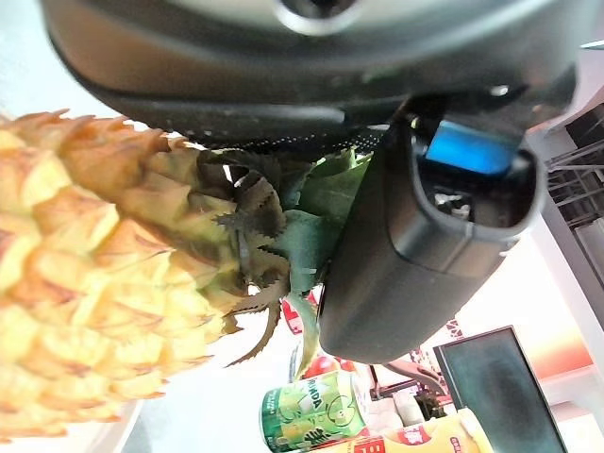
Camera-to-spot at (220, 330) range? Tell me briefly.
Its depth is about 0.089 meters.
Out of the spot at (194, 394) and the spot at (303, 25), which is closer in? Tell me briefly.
Should be the spot at (303, 25).
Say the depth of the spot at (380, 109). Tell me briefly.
The camera is 0.058 meters from the spot at (380, 109).
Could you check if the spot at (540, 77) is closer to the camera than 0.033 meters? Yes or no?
No
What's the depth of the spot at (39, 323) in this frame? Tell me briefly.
0.068 meters.
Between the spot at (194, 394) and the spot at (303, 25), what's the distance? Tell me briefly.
Approximately 0.279 meters.
